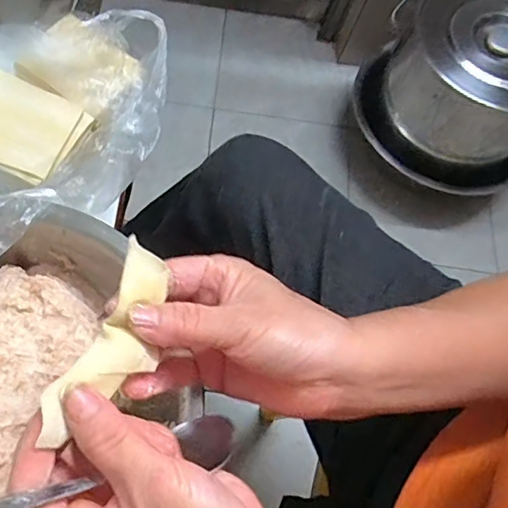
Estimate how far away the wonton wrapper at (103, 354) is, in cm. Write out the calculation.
Opposite edges: (160, 258), (53, 449)
Actual size: about 10.5 cm
Apparent size = sqrt((160 - 53)^2 + (449 - 258)^2) = 219 px
Focal length: about 540 px
Distance = focal length * actual size / apparent size = 540 * 10.5 / 219 = 25.9 cm
